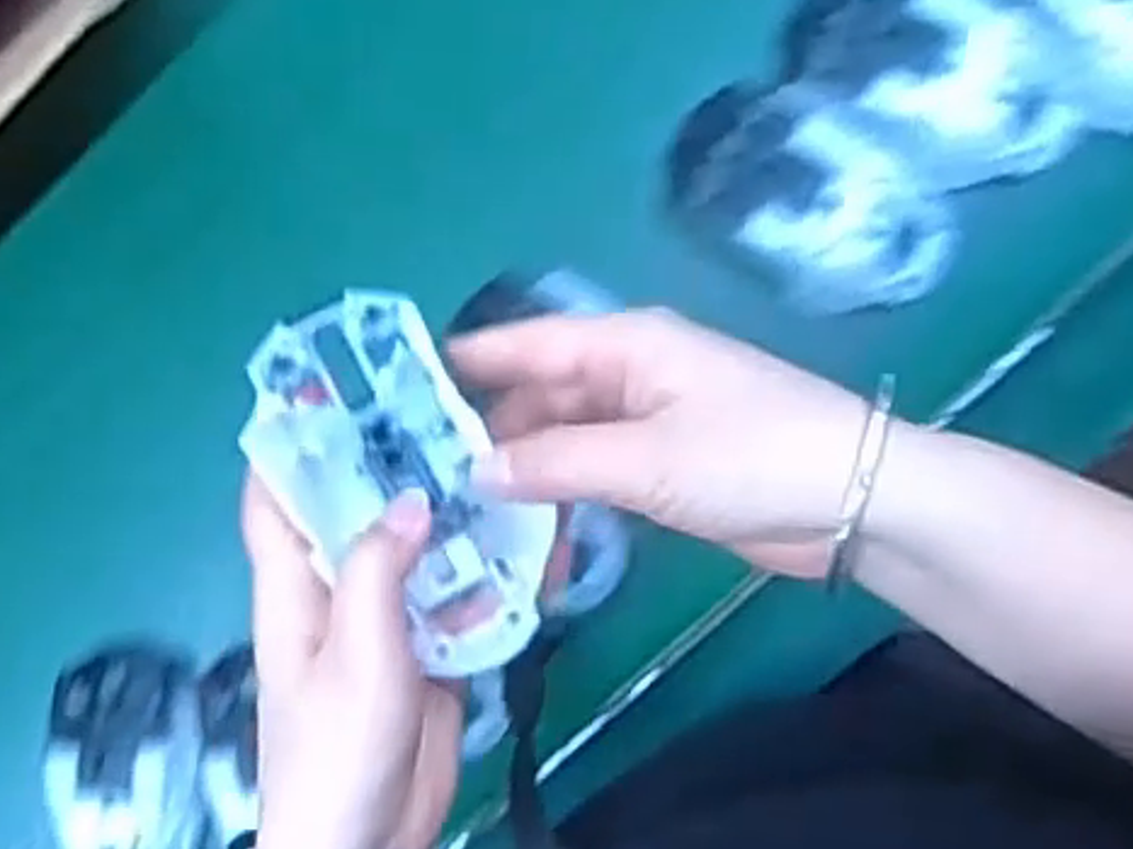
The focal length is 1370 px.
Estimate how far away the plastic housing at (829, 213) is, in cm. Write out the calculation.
Opposite edges: (687, 116), (936, 288)
True size ~ 12.3 cm
Size in pixels = sqrt((936 - 687)**2 + (288 - 116)**2) = 303 px
Distance = focal length * true size / size in pixels = 1370 * 12.3 / 303 = 55.6 cm
